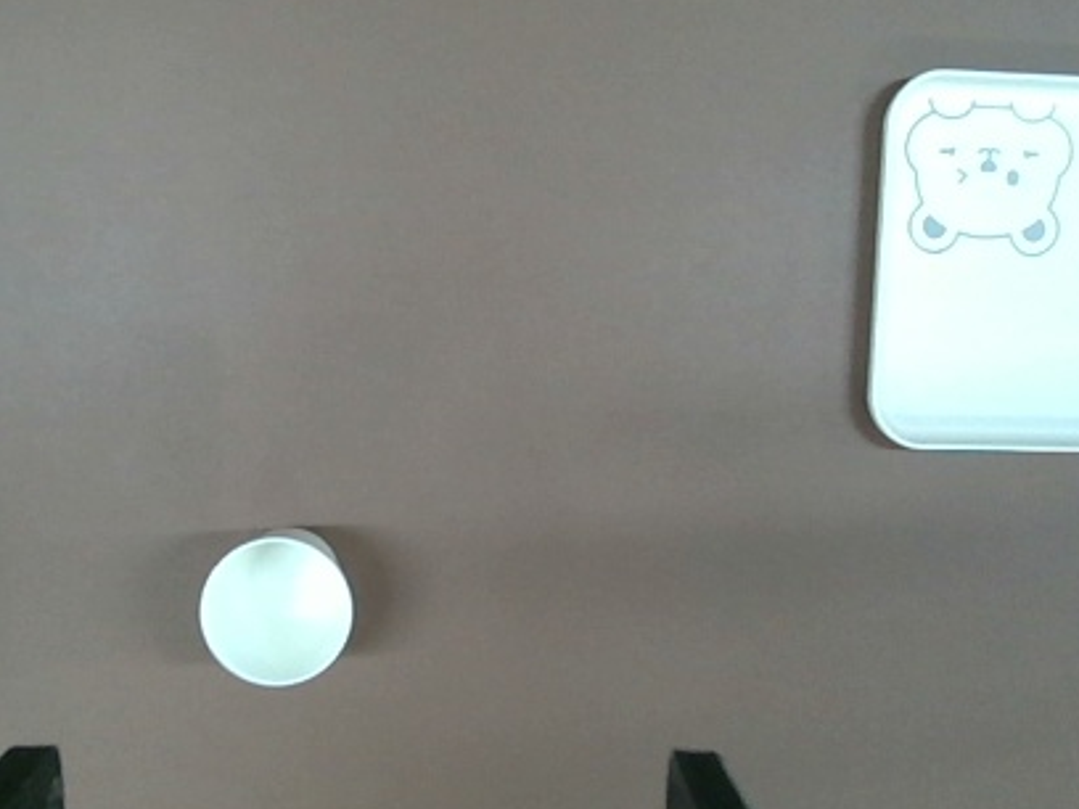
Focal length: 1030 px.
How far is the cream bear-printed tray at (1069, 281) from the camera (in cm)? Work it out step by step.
Real size ~ 22.1 cm
Opposite edges: (1066, 448), (1073, 78)
Size in pixels = sqrt((1073 - 1066)**2 + (448 - 78)**2) = 370 px
Depth = focal length * real size / size in pixels = 1030 * 22.1 / 370 = 61.5 cm
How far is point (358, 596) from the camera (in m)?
0.61
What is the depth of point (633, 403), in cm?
60.7
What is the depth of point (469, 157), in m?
0.59
